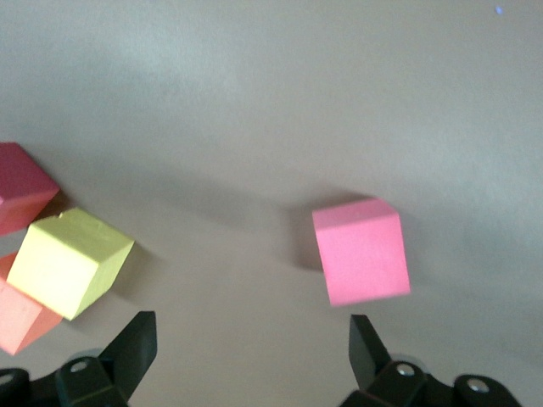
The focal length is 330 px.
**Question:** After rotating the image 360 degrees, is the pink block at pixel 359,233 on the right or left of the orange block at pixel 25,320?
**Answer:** Right

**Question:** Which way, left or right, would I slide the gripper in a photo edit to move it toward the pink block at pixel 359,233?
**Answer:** Right

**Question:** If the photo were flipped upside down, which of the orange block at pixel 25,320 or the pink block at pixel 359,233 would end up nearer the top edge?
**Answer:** The orange block

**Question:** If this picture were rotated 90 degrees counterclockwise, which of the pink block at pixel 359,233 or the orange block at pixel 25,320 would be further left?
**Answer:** The pink block

